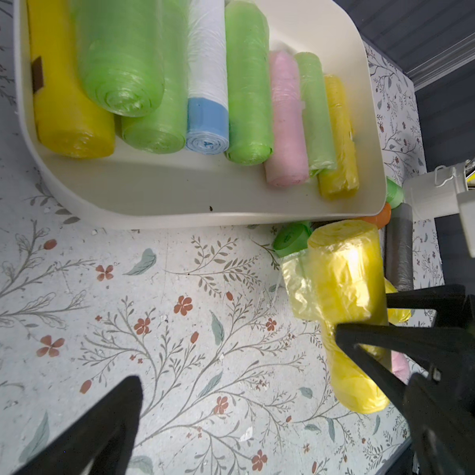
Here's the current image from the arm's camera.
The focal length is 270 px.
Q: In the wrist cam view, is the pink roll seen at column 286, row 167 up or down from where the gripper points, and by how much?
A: 2.0 centimetres up
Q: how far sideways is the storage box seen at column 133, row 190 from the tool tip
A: 11.5 centimetres left
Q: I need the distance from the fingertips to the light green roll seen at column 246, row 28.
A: Around 28.8 centimetres
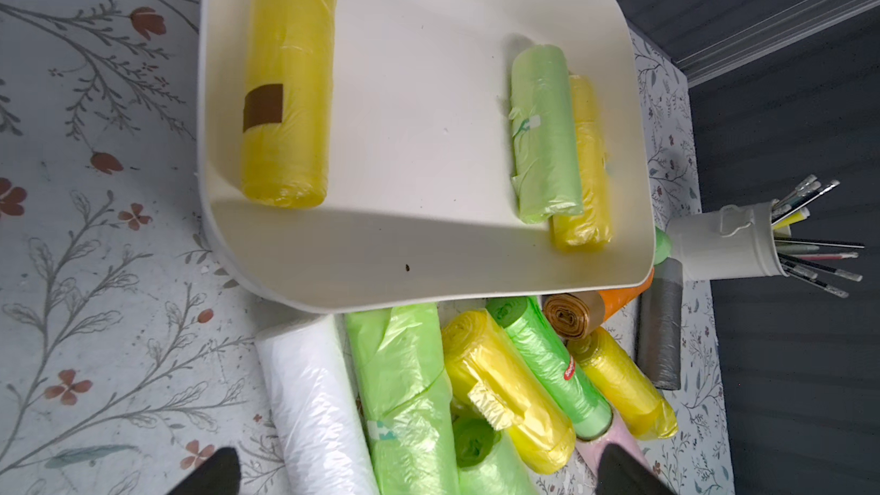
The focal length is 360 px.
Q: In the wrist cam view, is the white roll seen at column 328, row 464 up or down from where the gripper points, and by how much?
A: 7.5 centimetres down
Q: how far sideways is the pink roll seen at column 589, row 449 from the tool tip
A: 15.4 centimetres right
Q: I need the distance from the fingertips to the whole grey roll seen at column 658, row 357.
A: Around 42.3 centimetres
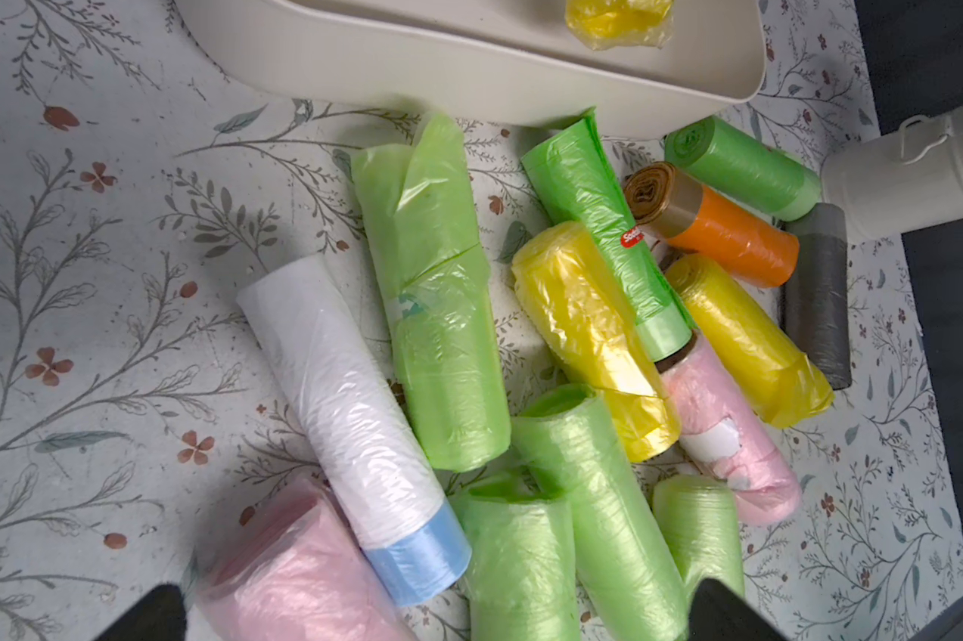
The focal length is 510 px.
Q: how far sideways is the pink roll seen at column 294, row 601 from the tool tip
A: 5.1 centimetres left
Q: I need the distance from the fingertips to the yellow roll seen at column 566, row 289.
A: Around 20.6 centimetres
